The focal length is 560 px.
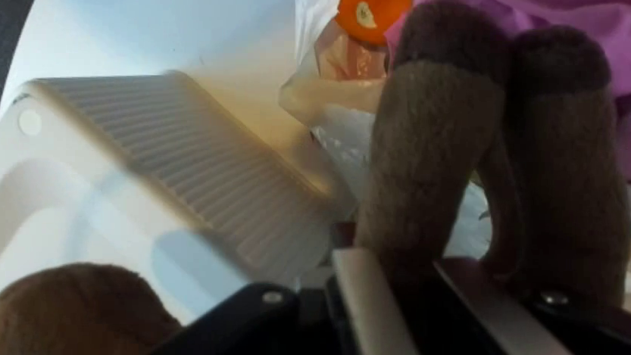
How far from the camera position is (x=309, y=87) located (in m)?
0.37

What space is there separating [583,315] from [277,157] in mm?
294

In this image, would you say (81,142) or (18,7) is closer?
(81,142)

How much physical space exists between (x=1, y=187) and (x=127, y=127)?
7.2 cm

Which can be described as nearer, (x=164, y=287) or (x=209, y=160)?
(x=164, y=287)

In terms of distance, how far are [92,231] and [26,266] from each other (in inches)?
1.93

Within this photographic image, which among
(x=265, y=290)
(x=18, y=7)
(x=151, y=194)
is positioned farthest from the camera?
(x=18, y=7)

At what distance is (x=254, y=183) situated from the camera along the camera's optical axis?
32.6 cm

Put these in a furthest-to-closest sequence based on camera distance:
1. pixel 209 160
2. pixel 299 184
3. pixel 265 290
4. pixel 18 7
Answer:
pixel 18 7 > pixel 299 184 > pixel 209 160 > pixel 265 290

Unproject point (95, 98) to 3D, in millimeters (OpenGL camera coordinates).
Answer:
(-113, 41, -278)

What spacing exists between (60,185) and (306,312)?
19.5cm

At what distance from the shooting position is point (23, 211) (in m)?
0.28

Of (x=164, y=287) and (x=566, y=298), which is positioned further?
(x=164, y=287)

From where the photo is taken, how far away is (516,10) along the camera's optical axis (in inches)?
11.85

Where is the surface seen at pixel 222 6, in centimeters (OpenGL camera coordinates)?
(-6.8, 12.5, -40.3)

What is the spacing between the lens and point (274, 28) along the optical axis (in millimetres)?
397

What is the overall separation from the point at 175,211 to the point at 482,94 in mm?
174

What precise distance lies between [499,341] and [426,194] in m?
0.03

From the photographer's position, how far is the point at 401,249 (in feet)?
0.41

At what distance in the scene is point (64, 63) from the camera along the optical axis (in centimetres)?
43.6

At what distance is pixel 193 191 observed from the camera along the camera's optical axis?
26.8 centimetres

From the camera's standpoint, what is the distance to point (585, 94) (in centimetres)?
12.3

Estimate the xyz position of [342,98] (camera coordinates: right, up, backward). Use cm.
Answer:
(1.7, 5.1, -36.1)
